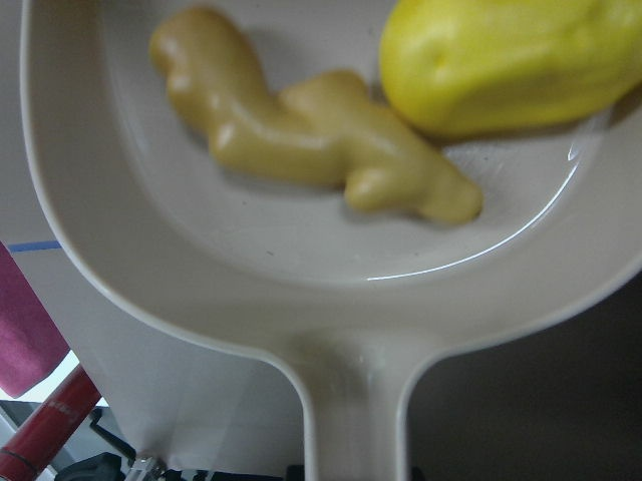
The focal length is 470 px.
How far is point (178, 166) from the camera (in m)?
0.197
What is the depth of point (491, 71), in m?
0.142
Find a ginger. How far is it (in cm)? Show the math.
Pixel: (319, 132)
Edge pixels: (150, 57), (481, 205)
Apparent span = √((481 − 150)² + (205 − 57)²) = 363 px
Physical span ≈ 13.7 cm
Distance from the camera = focal length × physical span ÷ apparent span = 470 × 13.7 ÷ 363 = 17.7 cm
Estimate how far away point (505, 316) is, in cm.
15.0
